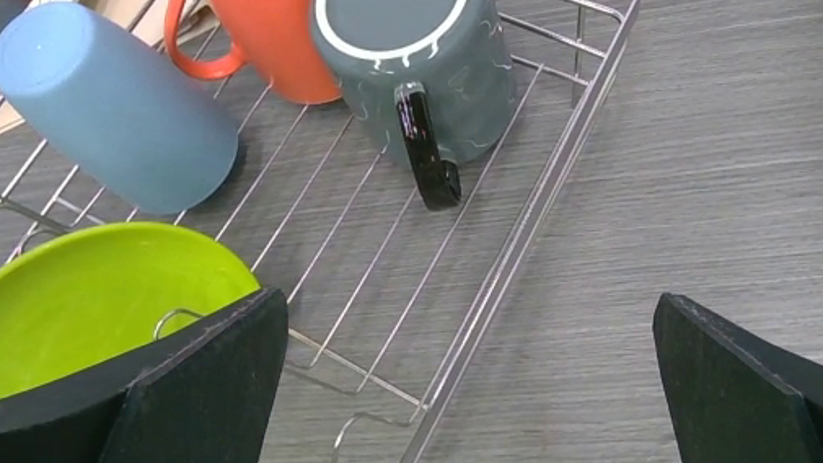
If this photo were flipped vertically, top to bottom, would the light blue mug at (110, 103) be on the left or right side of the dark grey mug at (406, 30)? left
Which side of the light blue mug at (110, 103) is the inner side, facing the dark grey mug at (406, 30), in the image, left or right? right
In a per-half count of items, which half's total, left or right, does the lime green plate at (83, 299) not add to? right
